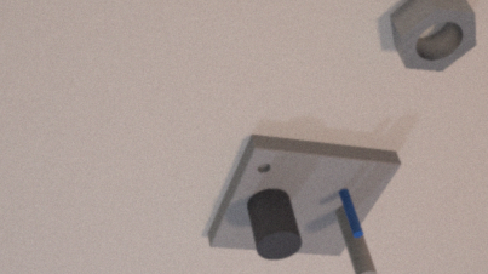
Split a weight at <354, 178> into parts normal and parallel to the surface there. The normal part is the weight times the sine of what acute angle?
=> roughly 90 deg
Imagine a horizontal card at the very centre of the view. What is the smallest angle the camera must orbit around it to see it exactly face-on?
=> roughly 46 deg
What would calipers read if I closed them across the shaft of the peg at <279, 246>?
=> roughly 2.4 cm
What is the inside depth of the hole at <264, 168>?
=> roughly 0.4 cm
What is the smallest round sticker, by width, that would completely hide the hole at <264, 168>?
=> roughly 0.7 cm
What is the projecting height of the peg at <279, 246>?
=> roughly 3.0 cm
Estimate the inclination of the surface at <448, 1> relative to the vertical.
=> roughly 0 deg
